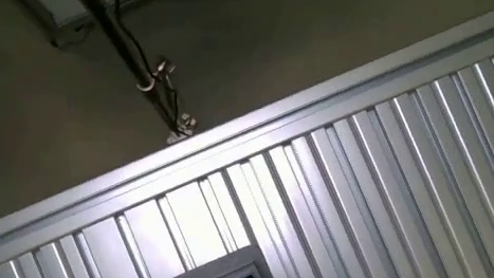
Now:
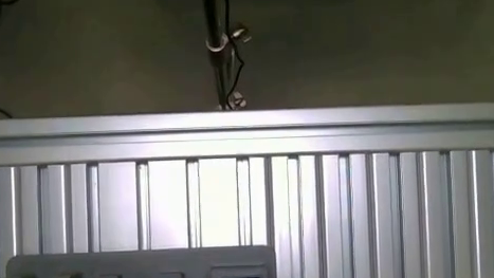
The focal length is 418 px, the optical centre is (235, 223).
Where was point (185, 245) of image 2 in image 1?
[182, 271]
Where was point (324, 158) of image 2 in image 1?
[270, 152]
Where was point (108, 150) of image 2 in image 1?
[86, 216]
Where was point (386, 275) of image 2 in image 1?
[361, 231]
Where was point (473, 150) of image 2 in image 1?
[394, 98]
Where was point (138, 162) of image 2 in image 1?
[115, 216]
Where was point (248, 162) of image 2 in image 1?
[208, 180]
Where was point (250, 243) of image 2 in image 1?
[236, 248]
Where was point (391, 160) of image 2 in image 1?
[328, 132]
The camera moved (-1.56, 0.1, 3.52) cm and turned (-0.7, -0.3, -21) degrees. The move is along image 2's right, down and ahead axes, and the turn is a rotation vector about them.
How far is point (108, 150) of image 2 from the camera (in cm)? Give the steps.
In image 1: (86, 216)
Lens distortion: small
Without the rotation = (86, 216) rotated by (0.7, 0.3, 21) degrees = (102, 159)
Disparity in y = 159 - 150 = 9 px, too small to triangulate
Depth ≈ 32.6 cm
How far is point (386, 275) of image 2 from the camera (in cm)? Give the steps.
In image 1: (361, 231)
Lens distortion: small
Without the rotation = (361, 231) rotated by (0.7, 0.3, 21) degrees = (353, 271)
Disparity in x = 353 - 386 = -33 px
Pixels from centre = 353 - 235 = 118 px
Depth = (focal length · move right - pixels from centre · move ahead) / disparity = (418 · (-1.56) - 118 · 3.52) / (-33) = (-652.08 - 415.36) / (-33) = -1067.44 / (-33) = 32.3 cm
